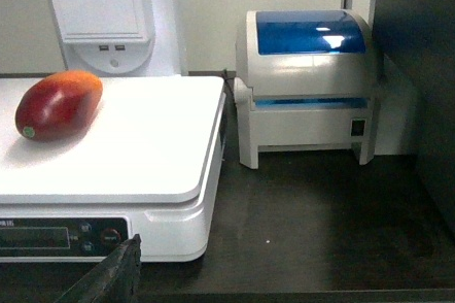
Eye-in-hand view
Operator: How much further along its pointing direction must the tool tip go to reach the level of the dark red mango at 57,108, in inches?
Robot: Approximately 11.0 inches
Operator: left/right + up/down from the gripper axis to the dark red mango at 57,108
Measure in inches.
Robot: Left: 8.3 inches; down: 3.4 inches
